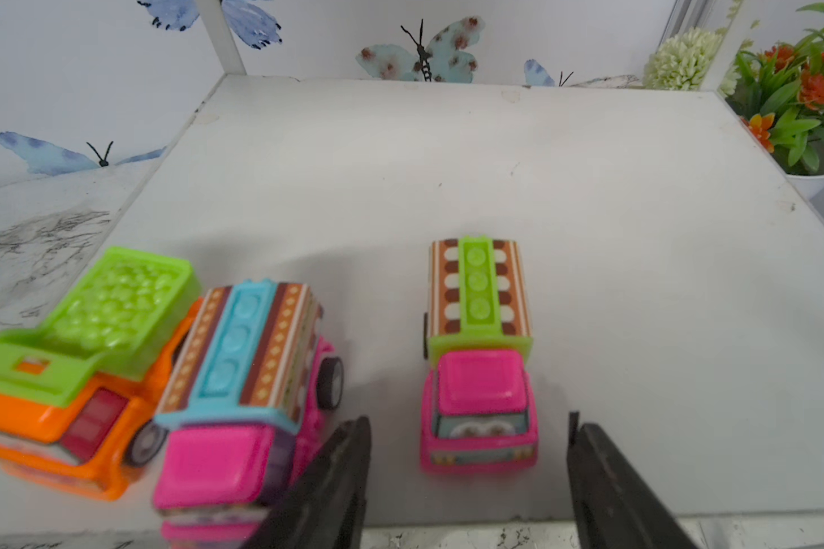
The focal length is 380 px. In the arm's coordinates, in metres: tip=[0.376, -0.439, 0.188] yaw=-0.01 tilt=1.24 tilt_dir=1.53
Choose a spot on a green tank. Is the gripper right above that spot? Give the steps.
Green tank: pixel (479, 285)
Where the gripper would land: (466, 436)
Error right in the image ≈ 0.001 m
Error up in the image ≈ 0.025 m
Image right, in the arm's axes = (cos(yaw), sin(yaw)) = (cos(-0.01), sin(-0.01)) = (1.000, -0.010)
Image up, in the arm's axes = (-sin(yaw), cos(yaw)) = (0.010, 1.000)
Move = error right × image right + error up × image up = 0.001 × (1.000, -0.010) + 0.025 × (0.010, 1.000) = (0.001, 0.025) m
New position = tip + move = (0.376, -0.439) + (0.001, 0.025) = (0.377, -0.414) m
Distance to move = √(0.001² + 0.025²) = 0.025 m
Lined up (within 0.02 m)? 0.025 ≥ 0.02, so no
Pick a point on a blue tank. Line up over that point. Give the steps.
Blue tank: pixel (246, 392)
Where the gripper would land: (466, 436)
Error right in the image ≈ -0.046 m
Error up in the image ≈ 0.000 m
Image right, in the arm's axes = (cos(yaw), sin(yaw)) = (cos(-0.01), sin(-0.01)) = (1.000, -0.010)
Image up, in the arm's axes = (-sin(yaw), cos(yaw)) = (0.010, 1.000)
Move = error right × image right + error up × image up = -0.046 × (1.000, -0.010) + 0.000 × (0.010, 1.000) = (-0.046, 0.000) m
New position = tip + move = (0.376, -0.439) + (-0.046, 0.000) = (0.330, -0.439) m
Distance to move = √((-0.046)² + 0.000²) = 0.046 m
Lined up already (within 0.02 m)? 0.046 ≥ 0.02, so no
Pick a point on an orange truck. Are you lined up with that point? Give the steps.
Orange truck: pixel (81, 374)
Where the gripper would land: (466, 436)
Error right in the image ≈ -0.083 m
Error up in the image ≈ 0.003 m
Image right, in the arm's axes = (cos(yaw), sin(yaw)) = (cos(-0.01), sin(-0.01)) = (1.000, -0.010)
Image up, in the arm's axes = (-sin(yaw), cos(yaw)) = (0.010, 1.000)
Move = error right × image right + error up × image up = -0.083 × (1.000, -0.010) + 0.003 × (0.010, 1.000) = (-0.083, 0.004) m
New position = tip + move = (0.376, -0.439) + (-0.083, 0.004) = (0.293, -0.435) m
Distance to move = √((-0.083)² + 0.004²) = 0.083 m
Lined up (within 0.02 m)? 0.083 ≥ 0.02, so no
